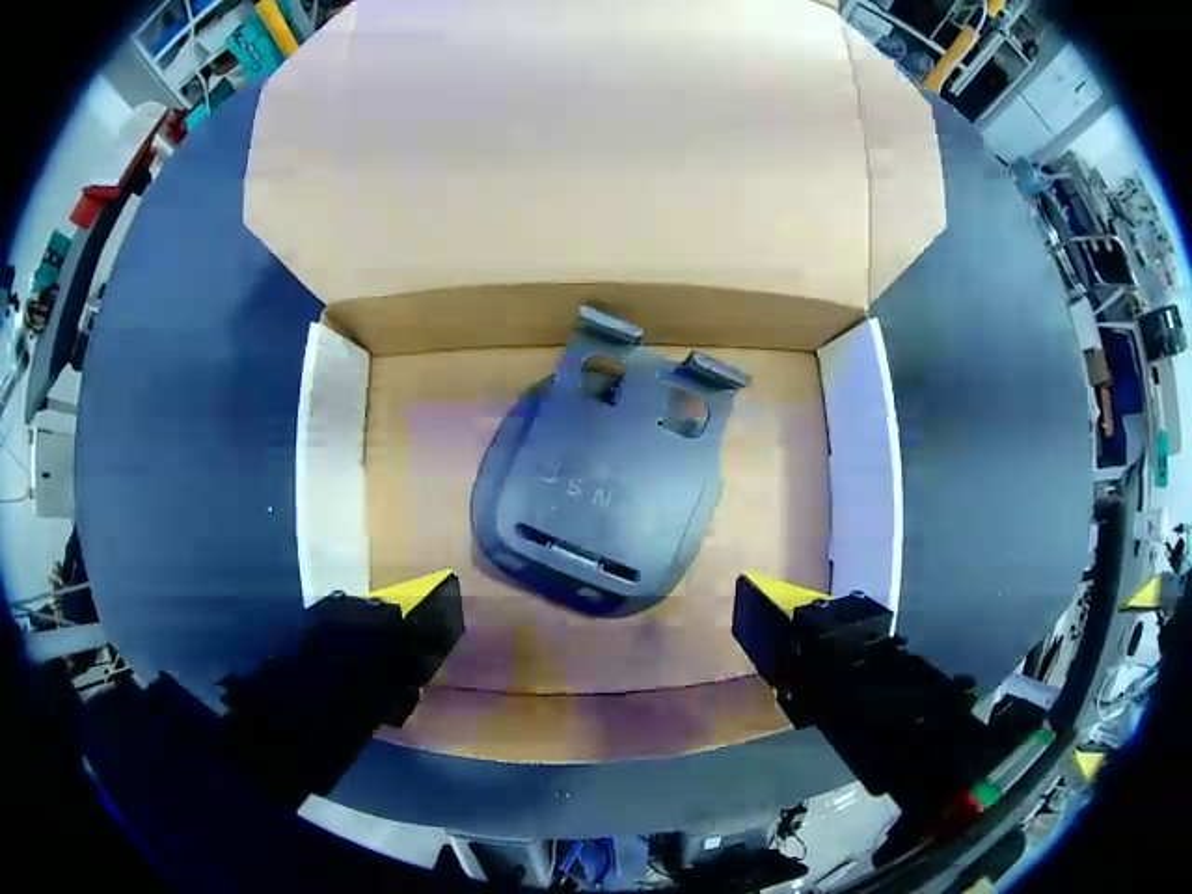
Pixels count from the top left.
[INFO] grip width for the stand: 2.9 inches
[INFO] the stand depth estimate: 4.5 inches
